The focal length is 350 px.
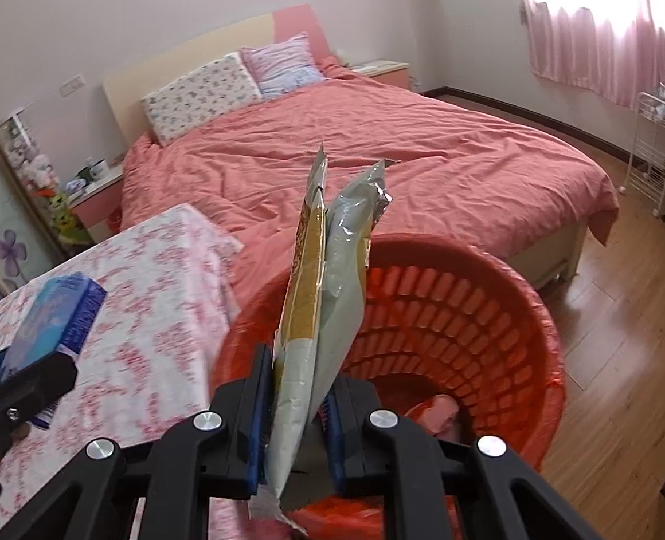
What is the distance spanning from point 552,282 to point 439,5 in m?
2.443

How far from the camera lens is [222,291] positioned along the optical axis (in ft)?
1.638

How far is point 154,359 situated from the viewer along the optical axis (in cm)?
27.8

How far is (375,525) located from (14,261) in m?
2.231

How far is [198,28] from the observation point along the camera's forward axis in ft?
5.719

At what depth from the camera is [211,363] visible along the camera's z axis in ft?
0.951

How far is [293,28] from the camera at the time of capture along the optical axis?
1927 mm

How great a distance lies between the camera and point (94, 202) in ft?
5.532

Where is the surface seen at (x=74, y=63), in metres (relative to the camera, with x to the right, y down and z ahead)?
(-1.556, -1.297, 1.474)

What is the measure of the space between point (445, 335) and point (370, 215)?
30.3 cm

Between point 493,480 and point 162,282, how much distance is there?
1.237 feet

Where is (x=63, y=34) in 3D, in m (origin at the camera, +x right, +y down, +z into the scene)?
(-1.600, -1.474, 1.324)

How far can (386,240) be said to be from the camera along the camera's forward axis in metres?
0.343

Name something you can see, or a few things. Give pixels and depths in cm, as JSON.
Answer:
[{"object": "snack bag", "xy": [328, 305], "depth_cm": 9.8}, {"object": "tissue pack", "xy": [51, 316], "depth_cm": 11.2}, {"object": "pink bed", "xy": [355, 162], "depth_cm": 105.4}, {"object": "red basket", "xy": [441, 328], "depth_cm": 38.4}, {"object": "tablecloth", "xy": [148, 305], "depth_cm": 33.7}]

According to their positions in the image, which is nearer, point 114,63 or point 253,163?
point 253,163

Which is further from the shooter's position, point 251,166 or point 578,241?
point 251,166

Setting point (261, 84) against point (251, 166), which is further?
point (261, 84)

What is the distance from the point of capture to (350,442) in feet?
0.242
